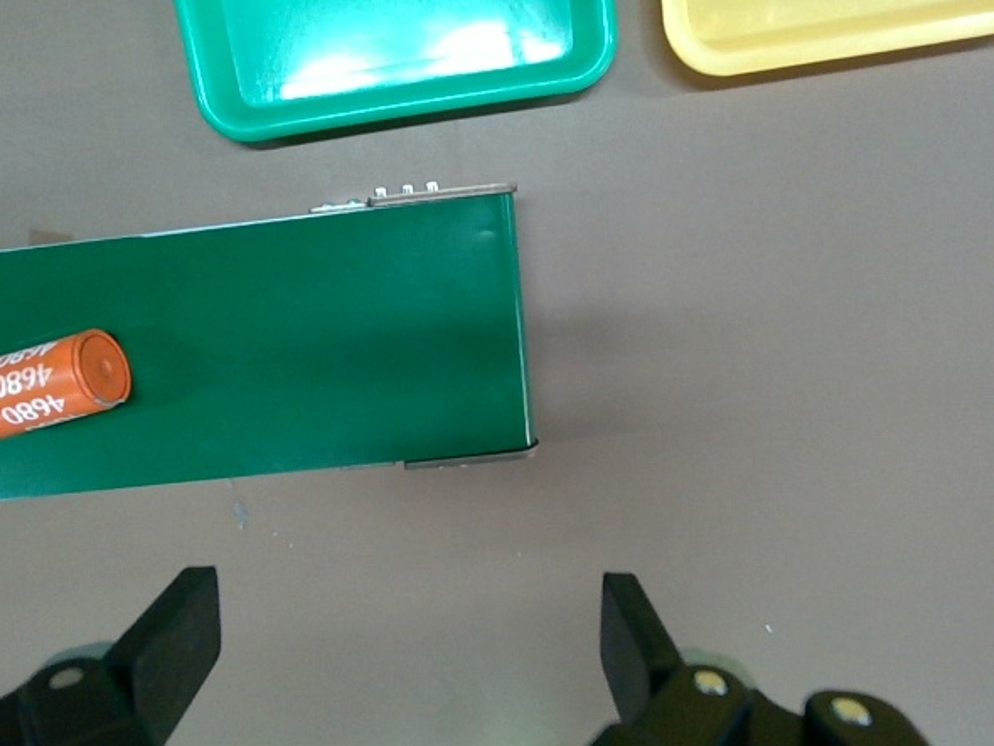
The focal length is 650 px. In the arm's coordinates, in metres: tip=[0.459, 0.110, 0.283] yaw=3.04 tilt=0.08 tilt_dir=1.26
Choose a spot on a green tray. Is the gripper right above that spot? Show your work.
Green tray: at (337, 36)
Where the gripper would land: (443, 381)
Gap right in the picture ≈ -0.065 m
Gap up in the picture ≈ 0.204 m
Picture right, in the arm's axes = (cos(yaw), sin(yaw)) = (cos(3.04), sin(3.04)) = (-0.995, 0.101)
Picture up, in the arm's axes = (-sin(yaw), cos(yaw)) = (-0.101, -0.995)
Move = gap right × picture right + gap up × picture up = -0.065 × (-0.995, 0.101) + 0.204 × (-0.101, -0.995) = (0.044, -0.210) m
Target = tip + move = (0.459, 0.110) + (0.044, -0.210) = (0.503, -0.100) m
Distance to move = √(0.044² + (-0.210)²) = 0.215 m
Lined up (within 0.02 m)? 0.215 ≥ 0.02, so no
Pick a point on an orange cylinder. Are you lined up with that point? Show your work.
Orange cylinder: at (48, 383)
Where the gripper would land: (443, 381)
Gap right in the picture ≈ -0.206 m
Gap up in the picture ≈ 0.010 m
Picture right, in the arm's axes = (cos(yaw), sin(yaw)) = (cos(3.04), sin(3.04)) = (-0.995, 0.101)
Picture up, in the arm's axes = (-sin(yaw), cos(yaw)) = (-0.101, -0.995)
Move = gap right × picture right + gap up × picture up = -0.206 × (-0.995, 0.101) + 0.010 × (-0.101, -0.995) = (0.204, -0.031) m
Target = tip + move = (0.459, 0.110) + (0.204, -0.031) = (0.663, 0.079) m
Distance to move = √(0.204² + (-0.031)²) = 0.206 m
Lined up (within 0.02 m)? 0.206 ≥ 0.02, so no
